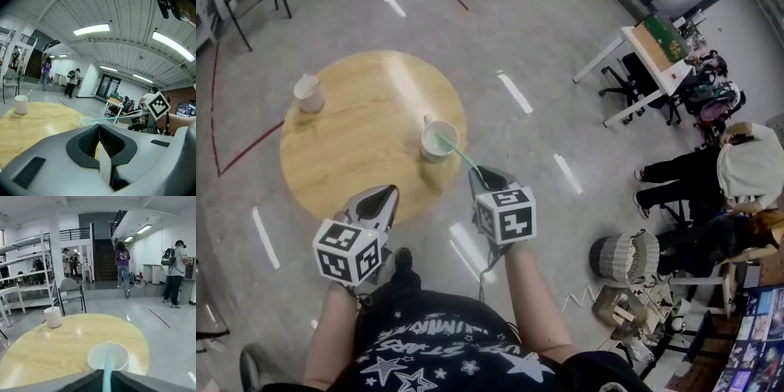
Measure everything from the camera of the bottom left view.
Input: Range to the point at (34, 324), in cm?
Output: 223.1
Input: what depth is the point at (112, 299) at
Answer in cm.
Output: 348.7
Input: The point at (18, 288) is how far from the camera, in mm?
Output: 2673
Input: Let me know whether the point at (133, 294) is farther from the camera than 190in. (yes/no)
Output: no
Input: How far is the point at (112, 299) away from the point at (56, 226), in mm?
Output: 2778
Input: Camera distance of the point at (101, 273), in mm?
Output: 5461
